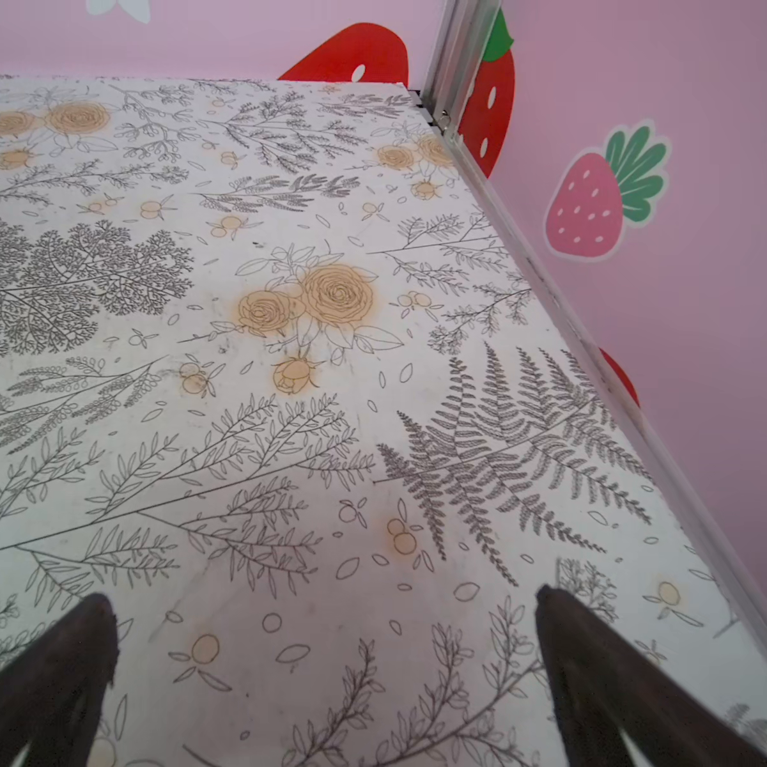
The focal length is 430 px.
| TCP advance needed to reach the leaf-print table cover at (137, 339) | 12.7 centimeters. |
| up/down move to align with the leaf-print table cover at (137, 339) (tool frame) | Up: 1.1 centimeters. |
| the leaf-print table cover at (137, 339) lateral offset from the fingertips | Left: 9.0 centimeters. |
